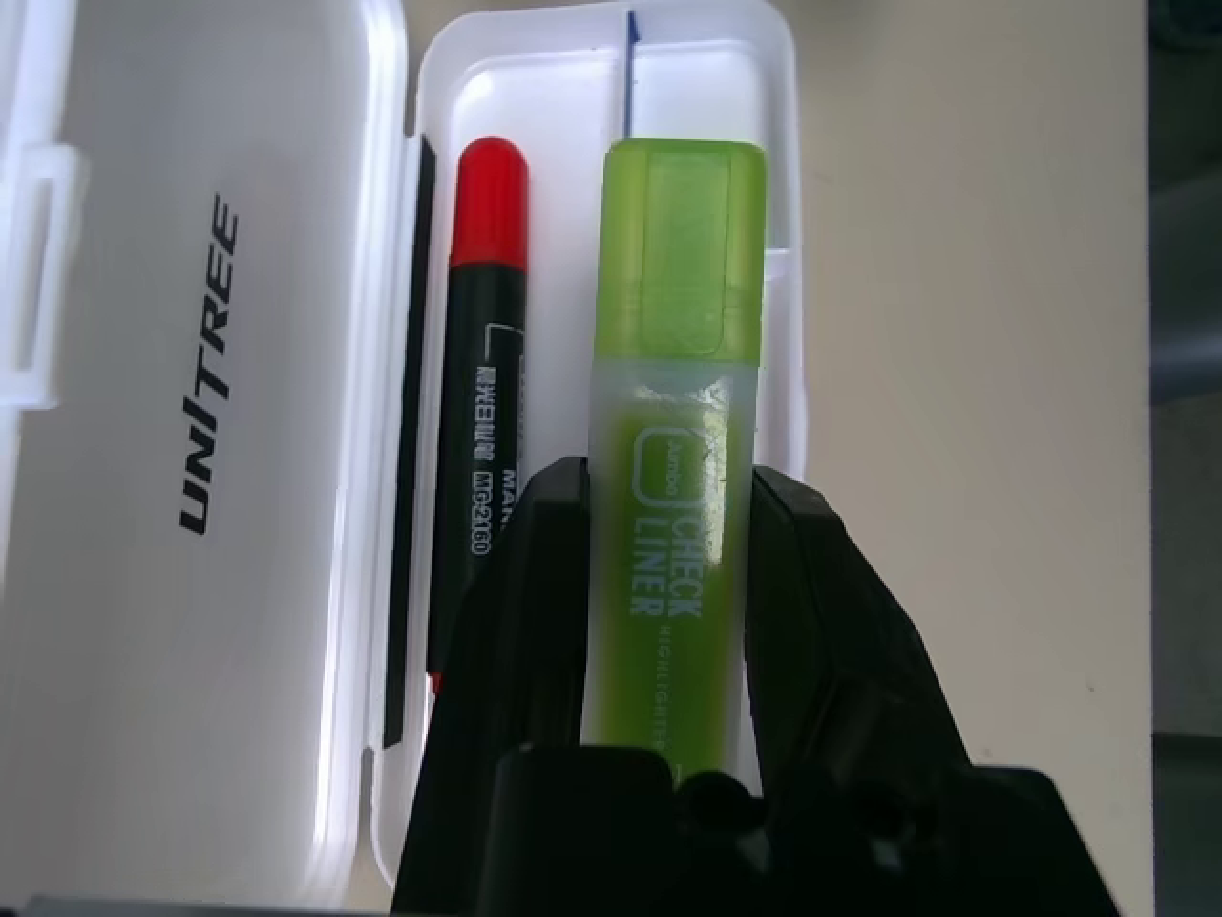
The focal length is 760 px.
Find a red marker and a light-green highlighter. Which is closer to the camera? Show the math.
Red marker: pixel (485, 306), depth: about 16.0 cm
Light-green highlighter: pixel (684, 201), depth: about 10.7 cm
Depths: 10.7 < 16.0
Closer: light-green highlighter
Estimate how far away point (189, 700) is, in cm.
10.9
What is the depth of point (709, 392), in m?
0.106
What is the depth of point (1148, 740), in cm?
14.2
